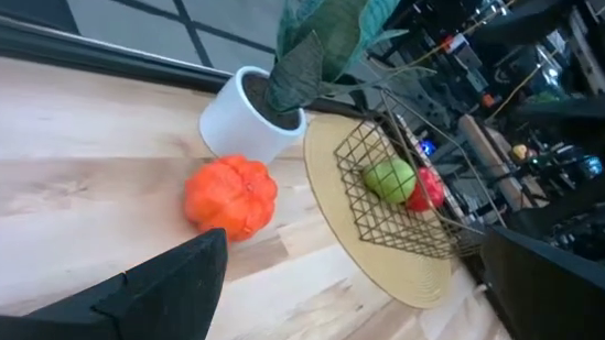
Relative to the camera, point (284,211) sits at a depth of 41.8 cm.
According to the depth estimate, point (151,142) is 34.2 cm from the camera.
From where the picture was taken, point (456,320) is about 55.1 cm away.
